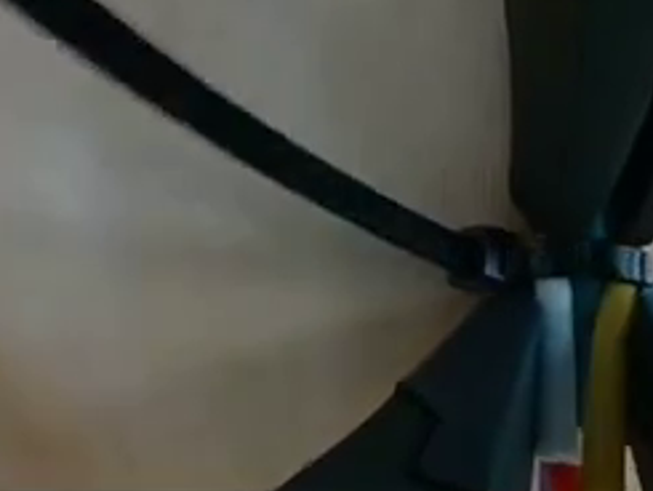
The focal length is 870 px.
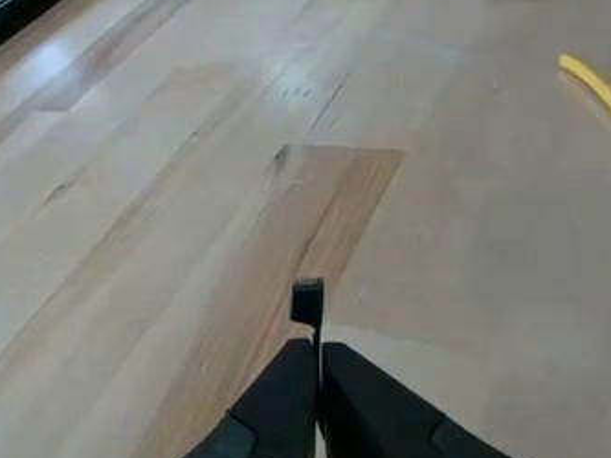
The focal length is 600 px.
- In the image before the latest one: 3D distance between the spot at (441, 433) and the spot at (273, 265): 4.6 cm
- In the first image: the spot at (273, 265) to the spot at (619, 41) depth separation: 3.4 cm
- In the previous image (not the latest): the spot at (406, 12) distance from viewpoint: 11.1 cm
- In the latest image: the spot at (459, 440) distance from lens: 6.8 cm
